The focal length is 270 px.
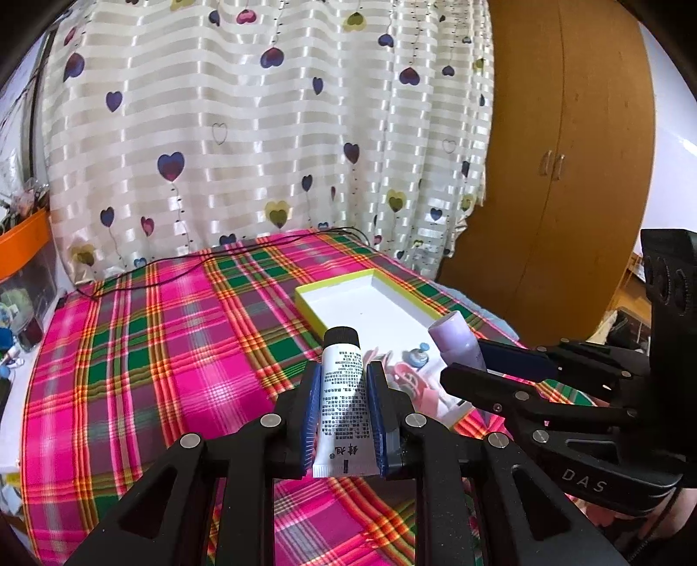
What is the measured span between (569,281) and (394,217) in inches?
28.55

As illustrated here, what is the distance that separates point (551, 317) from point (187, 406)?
3.870 feet

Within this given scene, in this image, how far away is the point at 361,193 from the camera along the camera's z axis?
2.507 feet

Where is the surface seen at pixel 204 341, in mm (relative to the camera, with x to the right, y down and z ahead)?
(-193, 57, 326)

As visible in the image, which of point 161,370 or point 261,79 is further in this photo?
point 261,79

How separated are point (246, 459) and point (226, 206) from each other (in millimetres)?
622

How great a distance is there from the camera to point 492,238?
1.00m

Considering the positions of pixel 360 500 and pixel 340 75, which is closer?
pixel 360 500

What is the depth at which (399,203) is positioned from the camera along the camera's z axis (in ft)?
2.78

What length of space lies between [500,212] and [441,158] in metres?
0.35

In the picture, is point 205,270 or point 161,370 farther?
point 205,270

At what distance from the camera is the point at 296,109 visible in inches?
20.56

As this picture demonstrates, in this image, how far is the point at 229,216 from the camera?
58.1 centimetres

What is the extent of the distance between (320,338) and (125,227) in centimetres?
52.6

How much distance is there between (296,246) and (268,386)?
390 millimetres

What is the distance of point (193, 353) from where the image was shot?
12.02 inches

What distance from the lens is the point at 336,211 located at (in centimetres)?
79.7

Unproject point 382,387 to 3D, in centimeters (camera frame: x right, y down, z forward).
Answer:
(1.4, 3.4, 9.9)

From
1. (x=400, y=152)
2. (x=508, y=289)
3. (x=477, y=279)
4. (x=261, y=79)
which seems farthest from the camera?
(x=477, y=279)

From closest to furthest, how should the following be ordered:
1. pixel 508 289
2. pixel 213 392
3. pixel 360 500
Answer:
pixel 360 500, pixel 213 392, pixel 508 289

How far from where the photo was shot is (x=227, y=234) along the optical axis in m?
0.60

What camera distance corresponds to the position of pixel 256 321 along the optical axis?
37.4 cm

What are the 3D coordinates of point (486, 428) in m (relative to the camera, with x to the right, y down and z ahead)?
(0.159, 0.146, 0.250)
